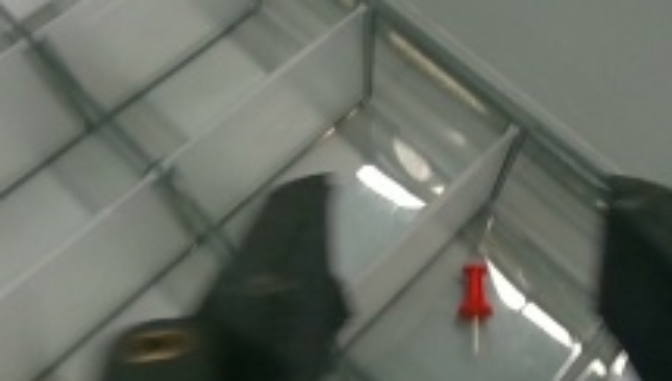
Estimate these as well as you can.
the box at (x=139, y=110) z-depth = 8 inches
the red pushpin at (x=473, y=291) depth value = 7 inches
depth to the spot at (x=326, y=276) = 3 inches
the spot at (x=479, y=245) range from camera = 7 inches
